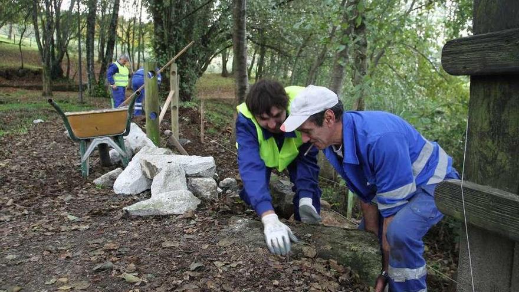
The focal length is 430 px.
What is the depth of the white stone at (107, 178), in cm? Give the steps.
Opposite edges: (93, 183), (122, 169)
Actual span: about 38.7 cm
Span in the image = sqrt((122 - 93)^2 + (183 - 169)^2) = 32 px
Depth = focal length * actual span / span in the image = 430 * 38.7 / 32 = 520.0 cm
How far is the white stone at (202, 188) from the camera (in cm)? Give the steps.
Opposite edges: (188, 188), (217, 188)
Actual span: about 30.1 cm
Span in the image = 217 - 188 = 29 px
Depth = focal length * actual span / span in the image = 430 * 30.1 / 29 = 446.3 cm
